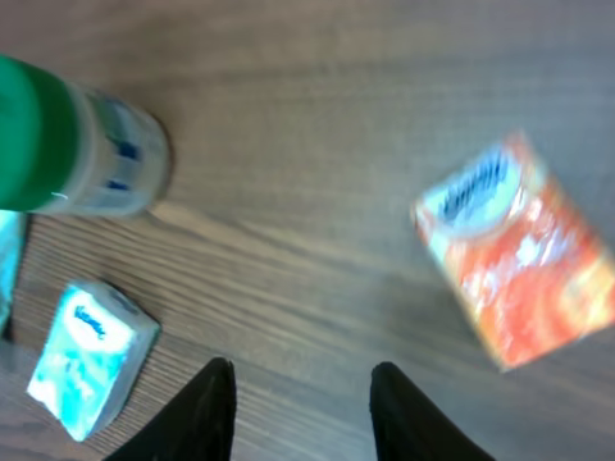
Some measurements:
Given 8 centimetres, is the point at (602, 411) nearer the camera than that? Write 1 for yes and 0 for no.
0
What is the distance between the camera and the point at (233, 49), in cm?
Roughly 22.6 centimetres.
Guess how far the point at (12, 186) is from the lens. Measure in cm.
Roughly 16.6 centimetres.
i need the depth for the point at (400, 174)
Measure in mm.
Roughly 194 millimetres.
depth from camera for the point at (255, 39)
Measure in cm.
Roughly 22.1 centimetres.
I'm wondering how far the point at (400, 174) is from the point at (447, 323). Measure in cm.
Roughly 7.1 centimetres.
